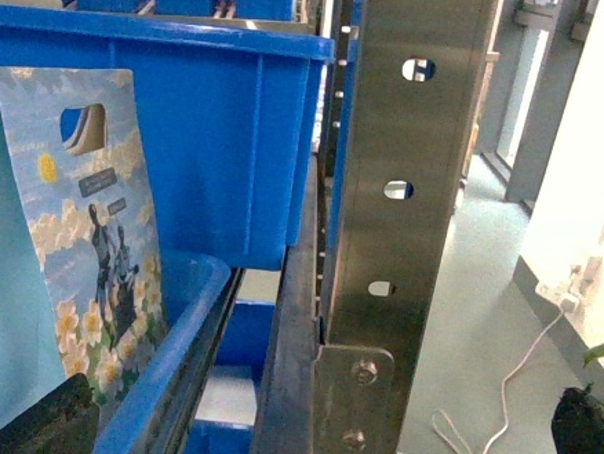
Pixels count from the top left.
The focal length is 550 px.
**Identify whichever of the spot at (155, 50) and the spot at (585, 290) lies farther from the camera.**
The spot at (585, 290).

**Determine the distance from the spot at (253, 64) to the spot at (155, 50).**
Roughly 65 mm.

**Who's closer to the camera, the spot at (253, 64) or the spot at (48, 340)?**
The spot at (48, 340).

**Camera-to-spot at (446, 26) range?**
Roughly 212 mm.

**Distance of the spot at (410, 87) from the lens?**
Roughly 222 mm.

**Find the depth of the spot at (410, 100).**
Roughly 224 mm.

